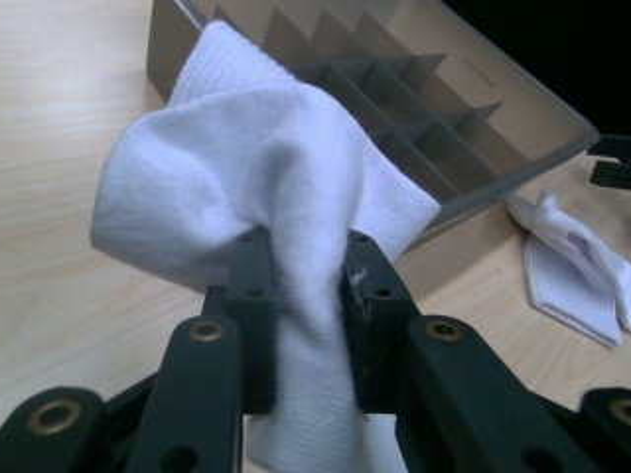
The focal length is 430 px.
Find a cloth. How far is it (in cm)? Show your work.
Pixel: (590, 290)
Opposite edges: (540, 308), (600, 240)
Apparent size = √((600 − 540)² + (308 − 240)²) = 91 px
True size ≈ 6.9 cm
Depth = focal length × true size ÷ apparent size = 430 × 6.9 ÷ 91 = 32.6 cm
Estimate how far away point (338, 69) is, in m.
0.317
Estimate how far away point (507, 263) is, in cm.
33.4
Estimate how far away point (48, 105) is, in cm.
26.1
